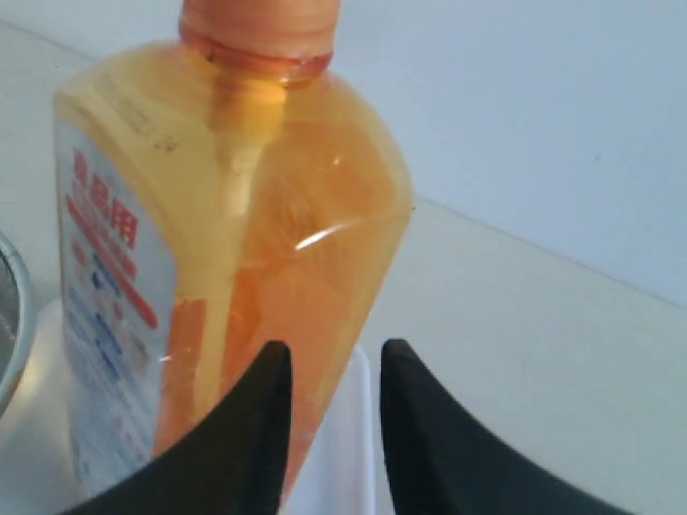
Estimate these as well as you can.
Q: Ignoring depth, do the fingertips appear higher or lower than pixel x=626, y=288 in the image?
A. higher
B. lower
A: B
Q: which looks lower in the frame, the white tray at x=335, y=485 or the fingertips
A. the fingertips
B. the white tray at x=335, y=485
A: B
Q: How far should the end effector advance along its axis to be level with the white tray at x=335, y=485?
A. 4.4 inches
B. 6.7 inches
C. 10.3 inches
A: A
